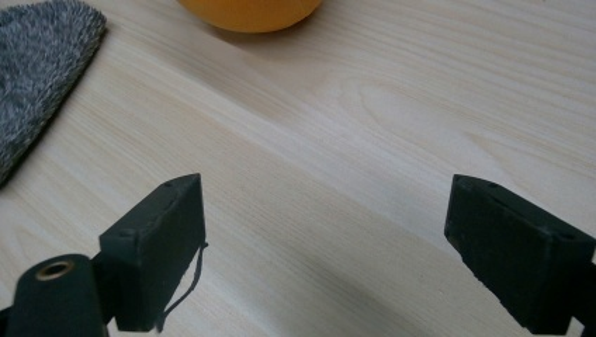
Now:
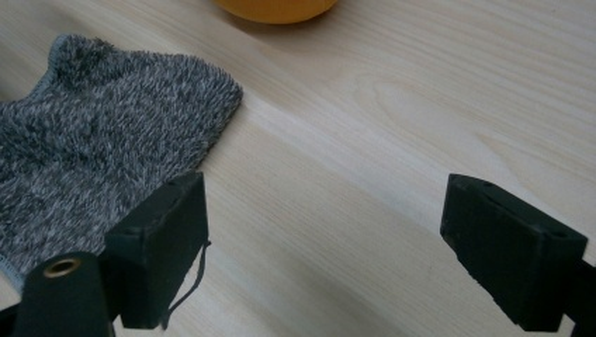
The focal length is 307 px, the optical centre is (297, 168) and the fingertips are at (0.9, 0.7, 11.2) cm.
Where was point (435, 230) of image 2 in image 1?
[426, 237]
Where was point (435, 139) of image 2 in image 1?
[423, 141]
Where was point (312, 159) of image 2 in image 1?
[298, 168]
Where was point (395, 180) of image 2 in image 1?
[383, 185]
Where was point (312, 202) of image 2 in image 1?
[298, 213]
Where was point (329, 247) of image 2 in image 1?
[316, 259]
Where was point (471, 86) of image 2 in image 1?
[460, 84]
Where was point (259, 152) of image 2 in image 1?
[244, 163]
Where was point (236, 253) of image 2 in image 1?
[224, 268]
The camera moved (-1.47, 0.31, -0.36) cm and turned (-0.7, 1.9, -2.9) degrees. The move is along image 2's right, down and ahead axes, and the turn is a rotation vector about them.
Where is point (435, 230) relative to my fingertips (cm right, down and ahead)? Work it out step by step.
Same point in image 1: (426, 237)
Lens distortion: small
Corrected for the turn = (426, 237) rotated by (0.7, -1.9, 2.9) degrees = (410, 238)
Shift in x = 410 - 435 = -25 px
Pixels from centre = 410 - 297 = 113 px
Depth = (focal length · move right - pixels from centre · move ahead) / shift = (307 · (-1.47) - 113 · (-0.36)) / (-25) = (-451.29 - (-40.68)) / (-25) = -410.61 / (-25) = 16.4 cm
Right of the camera = (x - centre x) · depth / focal length = (435 - 297) · 16.4 / 307 = 7.4 cm
Down from the camera = (y - centre y) · depth / focal length = (230 - 168) · 16.4 / 307 = 3.3 cm
Offset = (right, down, depth) - fingertips = (7.4, 3.3, 16.4) - (0.9, 0.7, 11.2) = (6.5, 2.6, 5.2) cm
Between the fingers? no
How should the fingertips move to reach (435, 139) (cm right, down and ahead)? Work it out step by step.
Same point in image 1: (423, 141)
Lens distortion: small
Corrected for the turn = (423, 141) rotated by (0.7, -1.9, 2.9) degrees = (413, 144)
Shift in x = 413 - 435 = -22 px
Pixels from centre = 413 - 297 = 116 px
Depth = (focal length · move right - pixels from centre · move ahead) / shift = (307 · (-1.47) - 116 · (-0.36)) / (-22) = (-451.29 - (-41.76)) / (-22) = -409.53 / (-22) = 18.6 cm
Right of the camera = (x - centre x) · depth / focal length = (435 - 297) · 18.6 / 307 = 8.4 cm
Down from the camera = (y - centre y) · depth / focal length = (139 - 168) · 18.6 / 307 = -1.8 cm
Offset = (right, down, depth) - fingertips = (8.4, -1.8, 18.6) - (0.9, 0.7, 11.2) = (7.5, -2.5, 7.4) cm
Between the fingers? no
